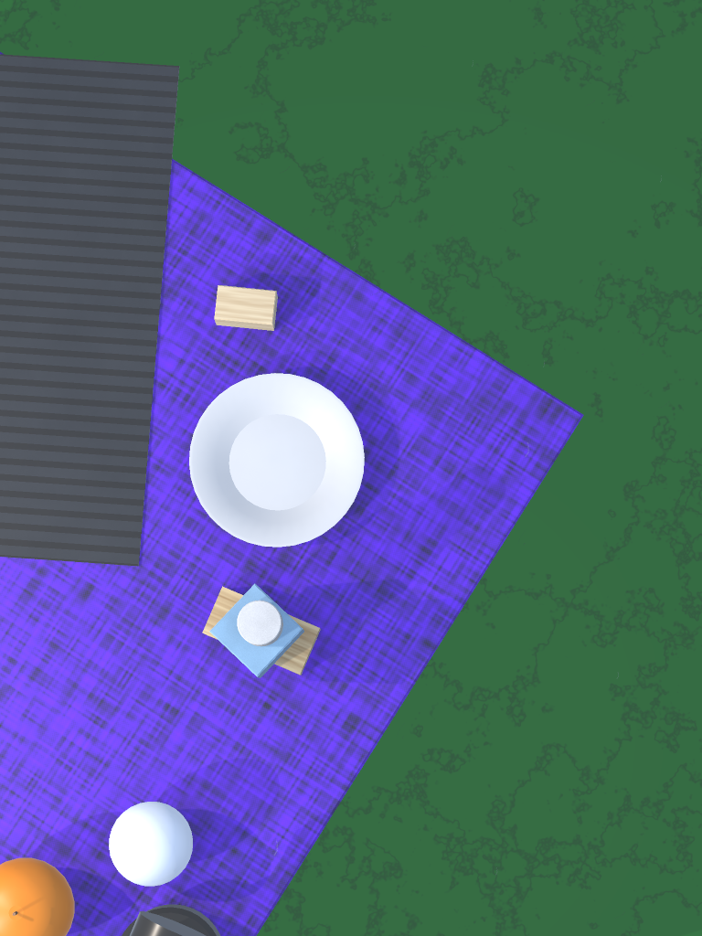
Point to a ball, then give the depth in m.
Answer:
(151, 844), 1.646 m

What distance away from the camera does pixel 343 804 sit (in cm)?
255.2

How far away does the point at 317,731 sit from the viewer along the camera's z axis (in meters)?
1.72

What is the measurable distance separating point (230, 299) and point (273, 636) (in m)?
0.30

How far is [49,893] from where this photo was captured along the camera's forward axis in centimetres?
164.5

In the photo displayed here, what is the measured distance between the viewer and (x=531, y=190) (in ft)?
8.67

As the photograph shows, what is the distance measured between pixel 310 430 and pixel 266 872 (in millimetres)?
364

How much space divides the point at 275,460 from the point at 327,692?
19.7cm

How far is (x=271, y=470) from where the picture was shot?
5.722 feet

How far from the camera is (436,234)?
263.7 centimetres

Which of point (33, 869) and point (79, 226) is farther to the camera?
point (79, 226)

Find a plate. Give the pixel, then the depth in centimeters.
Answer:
[276, 460], 174.5 centimeters

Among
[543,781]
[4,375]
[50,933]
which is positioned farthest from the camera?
[543,781]

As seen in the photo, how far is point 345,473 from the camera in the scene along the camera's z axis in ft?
5.69

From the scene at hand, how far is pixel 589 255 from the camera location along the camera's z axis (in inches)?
103.64

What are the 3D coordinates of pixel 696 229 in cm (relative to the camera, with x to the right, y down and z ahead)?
(43.3, -29.9, 263.6)

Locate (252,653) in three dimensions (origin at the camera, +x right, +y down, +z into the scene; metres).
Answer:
(-0.077, 0.145, 1.649)

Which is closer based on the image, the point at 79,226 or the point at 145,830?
the point at 145,830

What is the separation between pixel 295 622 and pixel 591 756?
992 mm
